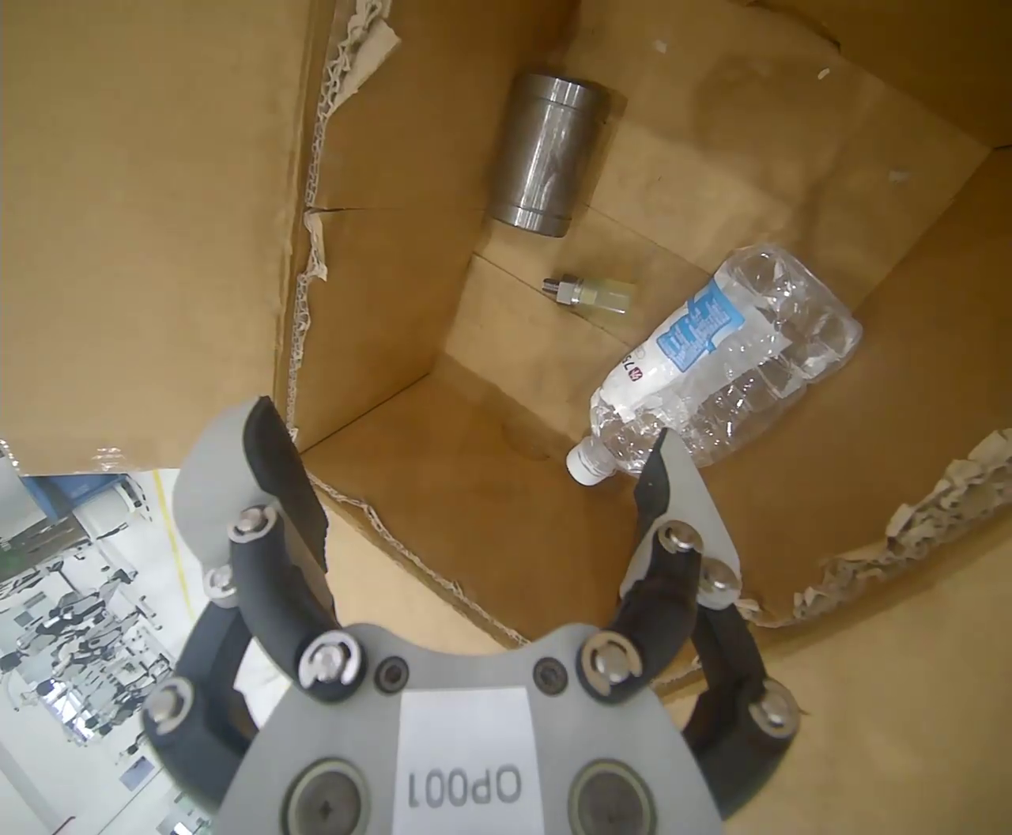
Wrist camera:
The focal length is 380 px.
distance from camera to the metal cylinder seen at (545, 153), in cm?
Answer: 19.2cm
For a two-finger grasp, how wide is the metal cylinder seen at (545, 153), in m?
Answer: 0.049m
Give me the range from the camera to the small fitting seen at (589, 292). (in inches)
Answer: 9.6in
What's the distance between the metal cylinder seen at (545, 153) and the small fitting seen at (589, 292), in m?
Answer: 0.084m
